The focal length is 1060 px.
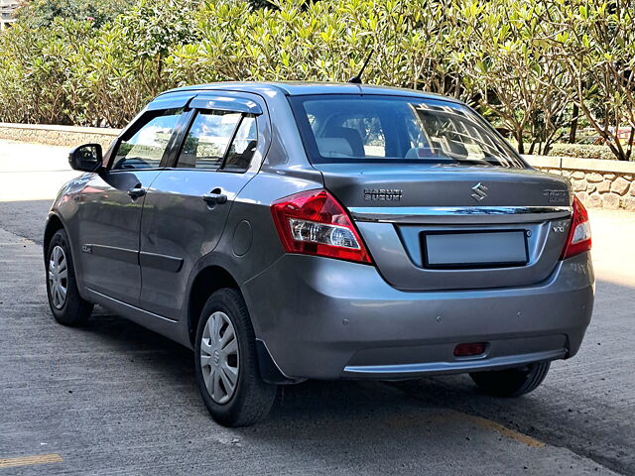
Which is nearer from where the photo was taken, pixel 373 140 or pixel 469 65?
pixel 373 140

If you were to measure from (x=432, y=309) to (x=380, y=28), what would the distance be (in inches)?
585

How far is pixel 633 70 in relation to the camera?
14.7 m

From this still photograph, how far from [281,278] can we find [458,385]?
1.88 metres

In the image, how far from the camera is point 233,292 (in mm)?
4988

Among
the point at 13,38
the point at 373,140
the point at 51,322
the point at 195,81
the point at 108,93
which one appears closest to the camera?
the point at 373,140

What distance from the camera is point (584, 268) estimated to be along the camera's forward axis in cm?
507

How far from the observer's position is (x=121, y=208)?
6270 millimetres

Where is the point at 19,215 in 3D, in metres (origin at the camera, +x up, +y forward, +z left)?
(0.30, 14.46, 4.06)

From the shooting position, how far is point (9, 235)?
1233cm

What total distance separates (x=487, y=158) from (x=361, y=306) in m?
1.40

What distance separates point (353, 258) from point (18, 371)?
2.55 m

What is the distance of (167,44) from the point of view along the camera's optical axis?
28547mm

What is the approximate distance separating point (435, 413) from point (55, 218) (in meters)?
3.26

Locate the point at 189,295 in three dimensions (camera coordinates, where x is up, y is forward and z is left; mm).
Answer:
(-289, 5391, 651)

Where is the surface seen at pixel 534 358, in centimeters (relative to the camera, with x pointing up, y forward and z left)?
(-55, 488, -100)

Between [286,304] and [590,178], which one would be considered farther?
[590,178]

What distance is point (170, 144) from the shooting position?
6016 mm

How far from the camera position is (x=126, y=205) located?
6.20m

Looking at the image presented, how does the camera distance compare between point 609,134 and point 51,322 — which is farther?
point 609,134

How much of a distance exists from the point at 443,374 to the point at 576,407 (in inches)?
49.2

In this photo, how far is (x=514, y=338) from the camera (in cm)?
475

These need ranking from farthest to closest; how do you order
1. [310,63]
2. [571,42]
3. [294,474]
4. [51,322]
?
[310,63] → [571,42] → [51,322] → [294,474]
